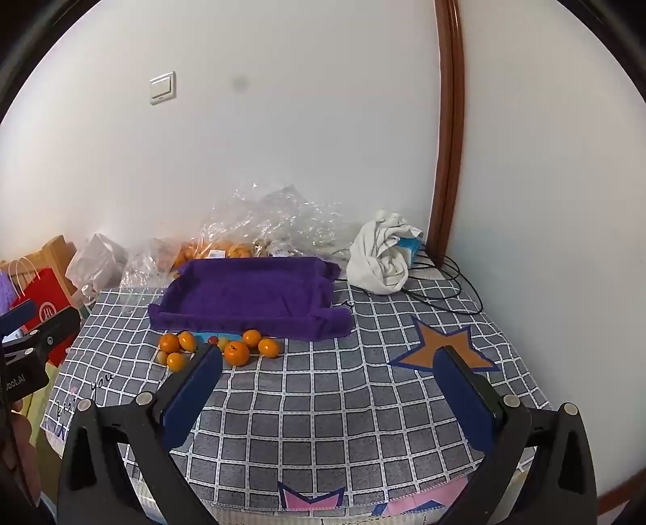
Please tell me the depth of the spot at <129, 350> as seen from the camera. Answer in a sentence. Measured from the camera, the spot at <129, 350> is 14.3 in away.
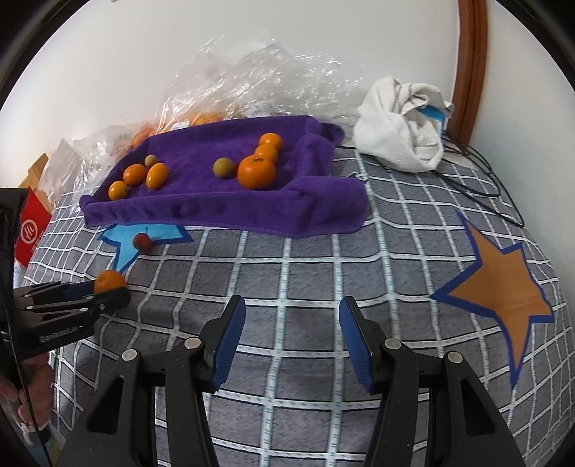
Please tell me the depth of the spot at <211, 210> as seen from the camera. Answer in a sentence. Measured from the camera, the spot at <211, 210> is 8.1 in away.
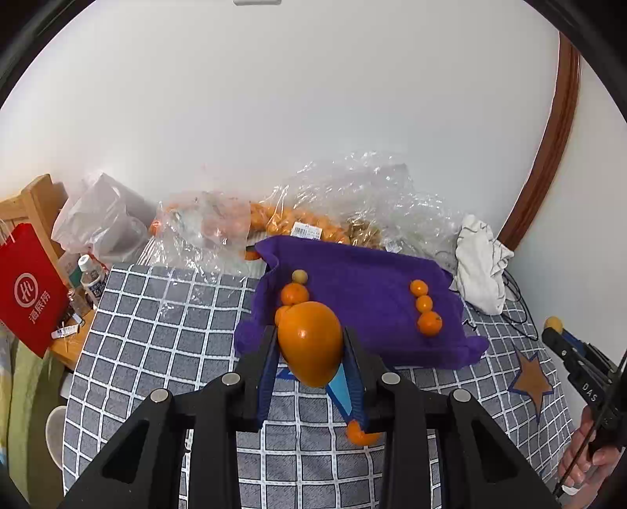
Please tell me the depth of the spot at <339, 312> as seen from the camera. Answer in a sentence. Measured from the camera, the spot at <339, 312> is 14.5 in away.
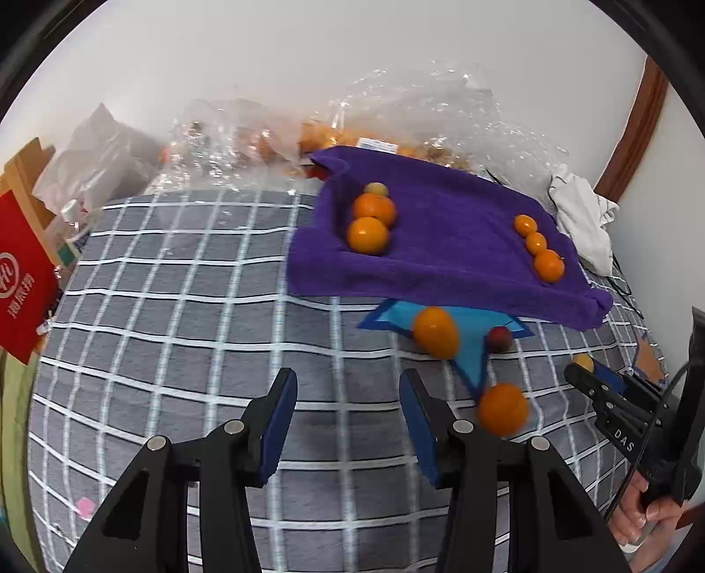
Please tell me the depth of the spot at <173, 221> as seen from the camera. Answer in a sentence. Measured from the camera, the spot at <173, 221> is 9.2 in away.
